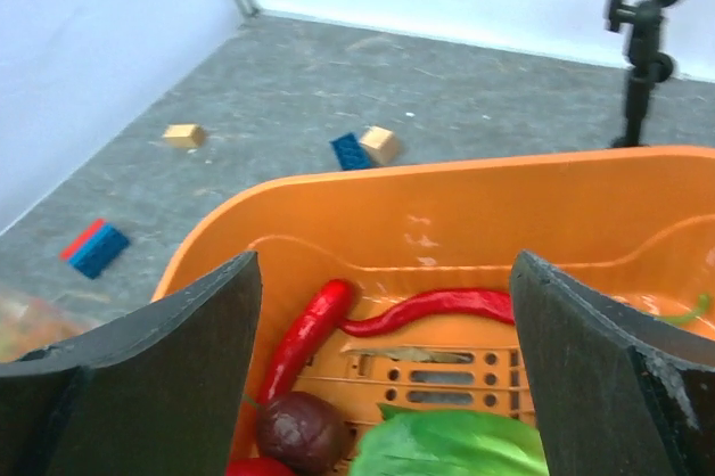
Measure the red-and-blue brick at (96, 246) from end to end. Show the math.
True size ≈ 6.2 cm
Edge pixels: (76, 268), (114, 228)
Size in pixels = √((114 − 76)² + (268 − 228)²) = 55 px
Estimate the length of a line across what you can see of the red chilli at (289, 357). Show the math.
True size ≈ 11.8 cm
Edge pixels: (257, 401), (347, 281)
Size in pixels = √((347 − 257)² + (401 − 281)²) = 150 px
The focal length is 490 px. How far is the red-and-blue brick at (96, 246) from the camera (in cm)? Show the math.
Depth = focal length × true size / size in pixels = 490 × 6.2 / 55 = 55.2 cm
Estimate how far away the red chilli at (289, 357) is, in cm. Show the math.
Depth = focal length × true size / size in pixels = 490 × 11.8 / 150 = 38.5 cm
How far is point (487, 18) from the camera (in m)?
0.668
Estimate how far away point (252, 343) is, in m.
0.138
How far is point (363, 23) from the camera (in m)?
0.805
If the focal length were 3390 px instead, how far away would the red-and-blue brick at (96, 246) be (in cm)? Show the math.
Depth = focal length × true size / size in pixels = 3390 × 6.2 / 55 = 382.1 cm
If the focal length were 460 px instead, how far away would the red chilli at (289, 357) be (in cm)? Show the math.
Depth = focal length × true size / size in pixels = 460 × 11.8 / 150 = 36.2 cm
